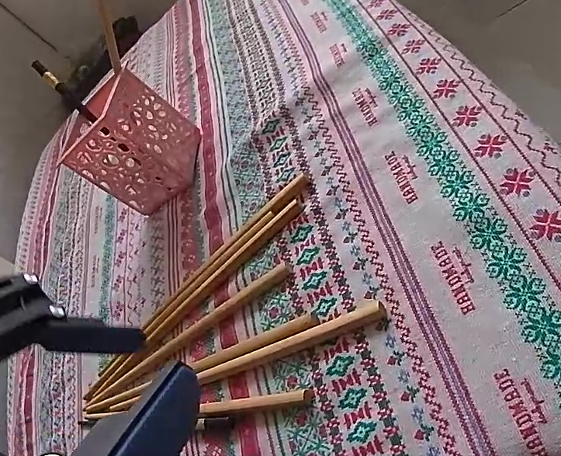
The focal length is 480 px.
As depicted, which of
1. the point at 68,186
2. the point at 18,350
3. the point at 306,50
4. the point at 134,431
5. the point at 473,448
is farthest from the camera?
the point at 68,186

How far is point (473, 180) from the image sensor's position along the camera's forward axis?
0.220 m

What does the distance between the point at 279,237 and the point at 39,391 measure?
0.345m

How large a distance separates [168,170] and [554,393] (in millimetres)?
329

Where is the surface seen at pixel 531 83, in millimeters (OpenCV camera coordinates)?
(351, -212, 596)

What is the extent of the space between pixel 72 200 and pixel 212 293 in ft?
1.231

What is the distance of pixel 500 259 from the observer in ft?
0.637

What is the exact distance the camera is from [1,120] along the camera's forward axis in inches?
36.69

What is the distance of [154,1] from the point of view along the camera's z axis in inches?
47.77

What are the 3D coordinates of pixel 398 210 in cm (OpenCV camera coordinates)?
(6.2, -1.0, 24.7)

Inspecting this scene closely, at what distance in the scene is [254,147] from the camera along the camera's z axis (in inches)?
14.12

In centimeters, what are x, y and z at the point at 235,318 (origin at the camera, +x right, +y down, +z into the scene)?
(-2.9, 5.5, 29.3)

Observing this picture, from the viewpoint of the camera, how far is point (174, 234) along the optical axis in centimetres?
38.8

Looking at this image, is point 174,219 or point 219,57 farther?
point 219,57

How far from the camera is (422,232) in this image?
0.755 ft

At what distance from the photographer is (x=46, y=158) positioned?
2.563ft

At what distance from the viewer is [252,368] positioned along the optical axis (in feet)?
0.870

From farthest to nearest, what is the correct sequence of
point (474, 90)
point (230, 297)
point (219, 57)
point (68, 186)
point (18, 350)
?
point (68, 186) → point (219, 57) → point (230, 297) → point (474, 90) → point (18, 350)

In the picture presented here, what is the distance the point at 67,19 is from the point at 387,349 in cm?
135.1

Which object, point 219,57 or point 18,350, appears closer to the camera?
point 18,350

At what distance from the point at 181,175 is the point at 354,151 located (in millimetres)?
169

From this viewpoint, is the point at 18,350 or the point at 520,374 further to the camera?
the point at 18,350

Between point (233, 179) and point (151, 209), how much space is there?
0.358 ft
